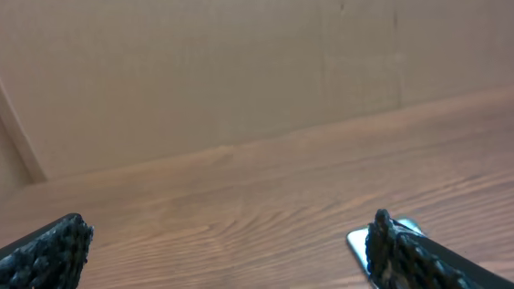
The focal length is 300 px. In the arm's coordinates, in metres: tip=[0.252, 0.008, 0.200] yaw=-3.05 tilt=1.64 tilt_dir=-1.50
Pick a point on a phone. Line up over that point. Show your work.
Phone: at (355, 237)
Going straight down, the gripper lands: below the image
Error right in the image ~ 0.099 m
Error up in the image ~ 0.184 m
Image right, in the arm's axes = (cos(yaw), sin(yaw)) = (cos(-3.05), sin(-3.05)) = (-0.996, -0.091)
Image up, in the arm's axes = (-sin(yaw), cos(yaw)) = (0.091, -0.996)
Move = error right * image right + error up * image up = 0.099 * (-0.996, -0.091) + 0.184 * (0.091, -0.996) = (-0.082, -0.192) m
Target = tip + move = (0.252, 0.008) + (-0.082, -0.192) = (0.170, -0.184) m
Distance to move = sqrt((-0.082)**2 + (-0.192)**2) = 0.209 m
Lined up to begin with (within 0.02 m)? 0.209 >= 0.02, so no
